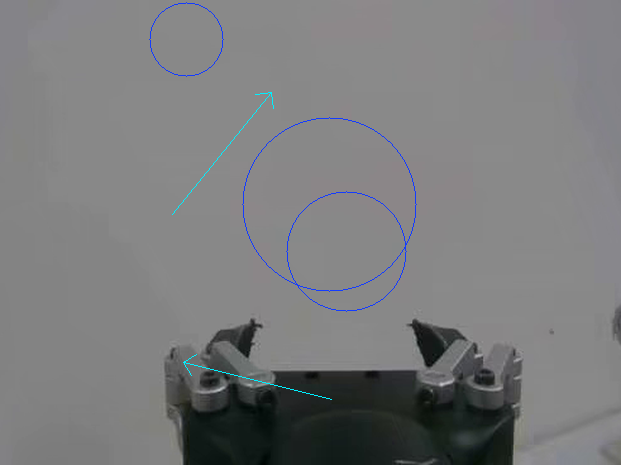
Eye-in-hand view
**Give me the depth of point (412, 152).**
48.7 cm

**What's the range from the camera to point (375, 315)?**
50.3 cm

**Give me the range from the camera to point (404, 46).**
47.5 cm

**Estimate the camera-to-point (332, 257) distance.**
49.0 cm

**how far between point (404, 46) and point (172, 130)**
27.9 cm

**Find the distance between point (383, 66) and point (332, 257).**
22.7 cm

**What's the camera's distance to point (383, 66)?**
47.5 cm

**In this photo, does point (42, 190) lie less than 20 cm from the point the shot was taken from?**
no

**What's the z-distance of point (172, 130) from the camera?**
46.0 cm

